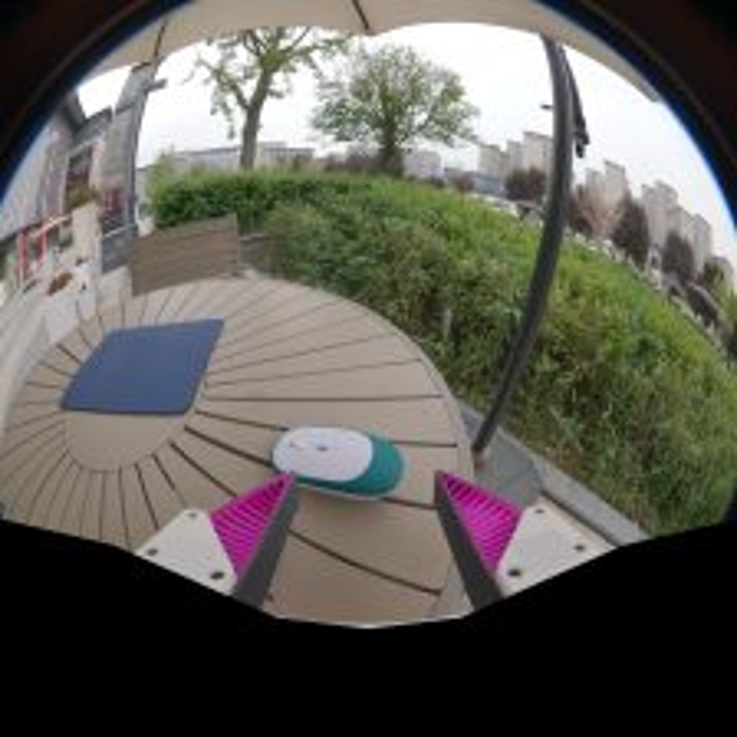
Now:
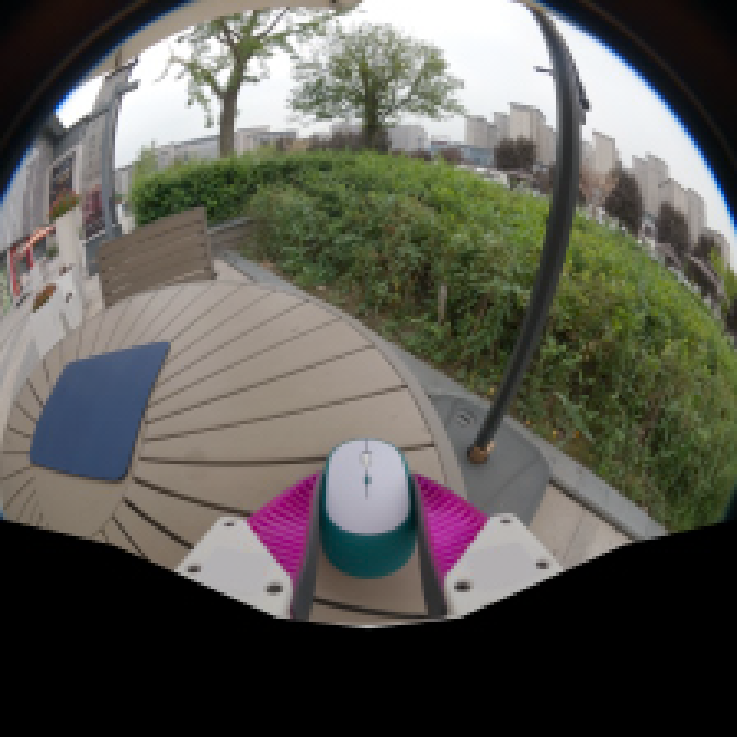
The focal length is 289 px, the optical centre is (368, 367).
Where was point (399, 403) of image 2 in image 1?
[416, 371]
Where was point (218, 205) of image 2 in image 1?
[237, 217]
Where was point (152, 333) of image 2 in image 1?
[204, 313]
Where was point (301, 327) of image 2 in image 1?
[337, 318]
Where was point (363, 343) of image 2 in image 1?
[389, 332]
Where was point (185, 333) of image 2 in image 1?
[237, 315]
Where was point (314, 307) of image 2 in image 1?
[346, 306]
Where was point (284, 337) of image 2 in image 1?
[325, 324]
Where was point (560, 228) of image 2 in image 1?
[550, 253]
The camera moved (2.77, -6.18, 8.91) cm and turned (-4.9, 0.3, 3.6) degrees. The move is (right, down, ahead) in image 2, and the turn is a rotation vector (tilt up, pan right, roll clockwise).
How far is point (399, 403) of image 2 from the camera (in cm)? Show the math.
In image 1: (416, 371)
Lens distortion: small
With the camera's turn undone = (416, 371) rotated by (4.9, -0.3, -3.6) degrees = (414, 343)
Disparity in y = 343 - 403 = -60 px
Pixels from centre = 343 - 367 = -24 px
Depth = (focal length × move down - pixels from centre × move ahead) / disparity = (289 × (-6.18) - (-24) × 8.91) / (-60) = (-1786.02 - (-213.84)) / (-60) = -1572.18 / (-60) = 26.2 cm
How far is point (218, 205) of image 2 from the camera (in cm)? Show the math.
In image 1: (237, 217)
Lens distortion: too large to triangulate
Depth by eye ≈ 256.3 cm
